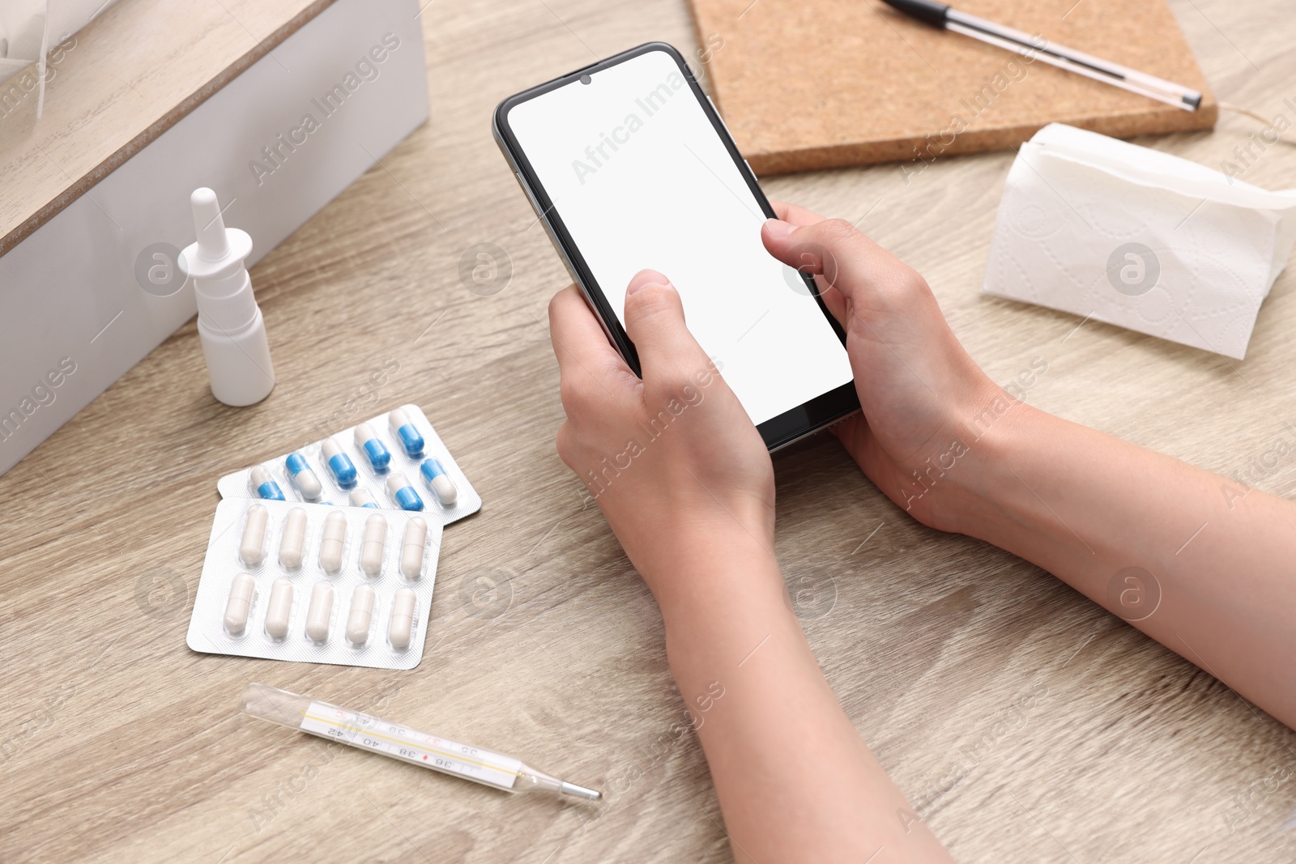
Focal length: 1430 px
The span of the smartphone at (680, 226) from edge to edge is 7.2 centimetres.
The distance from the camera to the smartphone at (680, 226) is 50.2 centimetres.
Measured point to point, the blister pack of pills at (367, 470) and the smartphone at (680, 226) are 13.8 centimetres apart.
